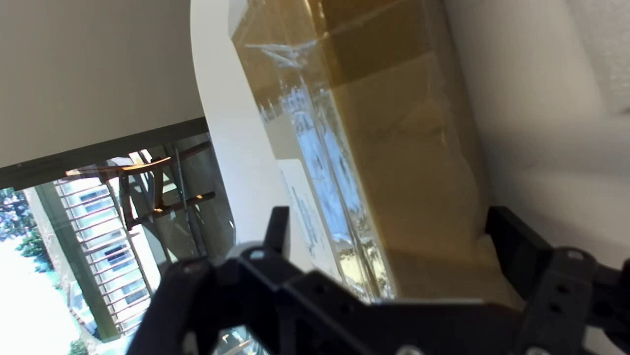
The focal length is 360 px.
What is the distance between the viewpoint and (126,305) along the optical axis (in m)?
3.867

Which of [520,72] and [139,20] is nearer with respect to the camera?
[520,72]

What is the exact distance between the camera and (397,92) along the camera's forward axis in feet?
0.441

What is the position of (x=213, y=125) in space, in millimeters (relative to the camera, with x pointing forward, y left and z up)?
(410, 118, 59)

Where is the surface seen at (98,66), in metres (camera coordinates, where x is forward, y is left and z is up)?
(1.285, 0.779, 0.397)

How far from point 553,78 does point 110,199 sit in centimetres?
407.2

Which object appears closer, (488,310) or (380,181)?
(488,310)

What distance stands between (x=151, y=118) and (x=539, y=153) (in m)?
1.519

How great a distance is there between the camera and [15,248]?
3.084 m

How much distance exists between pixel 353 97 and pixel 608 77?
0.290 ft

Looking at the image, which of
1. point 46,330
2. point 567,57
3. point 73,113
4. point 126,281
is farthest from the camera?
point 126,281

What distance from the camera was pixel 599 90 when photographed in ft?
0.423

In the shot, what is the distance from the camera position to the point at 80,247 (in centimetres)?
348.4

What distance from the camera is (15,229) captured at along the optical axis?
10.090 feet

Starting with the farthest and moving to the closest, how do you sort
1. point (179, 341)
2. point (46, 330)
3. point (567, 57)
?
1. point (46, 330)
2. point (567, 57)
3. point (179, 341)

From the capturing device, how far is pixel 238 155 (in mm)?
388

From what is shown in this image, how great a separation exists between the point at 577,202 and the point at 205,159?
325.4cm

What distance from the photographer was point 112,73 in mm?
1318

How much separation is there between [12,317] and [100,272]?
29.11 inches

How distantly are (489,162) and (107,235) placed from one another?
4.150m

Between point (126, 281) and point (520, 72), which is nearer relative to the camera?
point (520, 72)

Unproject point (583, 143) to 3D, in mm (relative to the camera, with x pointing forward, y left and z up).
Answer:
(138, -102, 13)

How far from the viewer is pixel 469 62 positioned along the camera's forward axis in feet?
0.528
